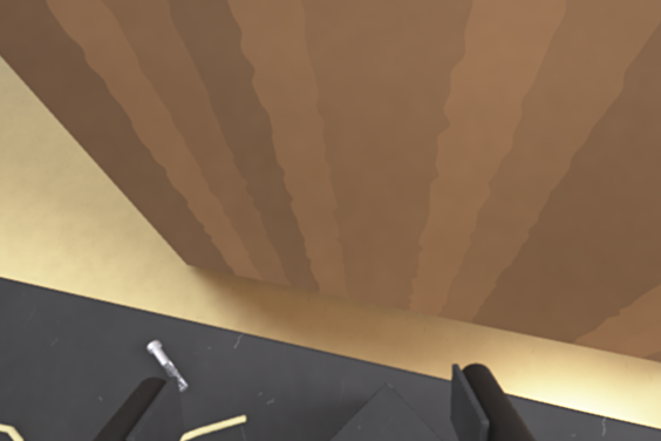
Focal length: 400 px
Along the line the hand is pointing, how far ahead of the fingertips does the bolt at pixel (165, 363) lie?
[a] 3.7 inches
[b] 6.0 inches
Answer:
a
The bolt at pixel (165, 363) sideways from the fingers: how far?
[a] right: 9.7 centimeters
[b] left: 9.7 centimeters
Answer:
b
